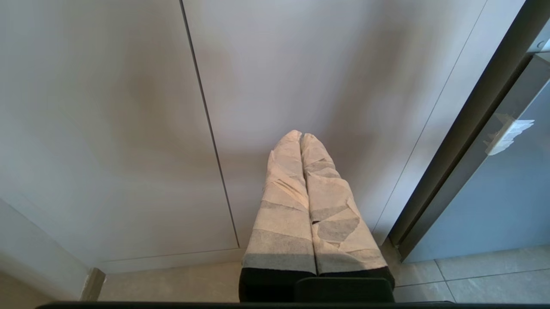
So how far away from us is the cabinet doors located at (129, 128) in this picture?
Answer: ~517 mm
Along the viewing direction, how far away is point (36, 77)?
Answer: ~423 mm
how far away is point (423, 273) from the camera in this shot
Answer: ~1012 mm
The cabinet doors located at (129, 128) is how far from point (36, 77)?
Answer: ~147 mm
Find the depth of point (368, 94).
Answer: ~531 mm
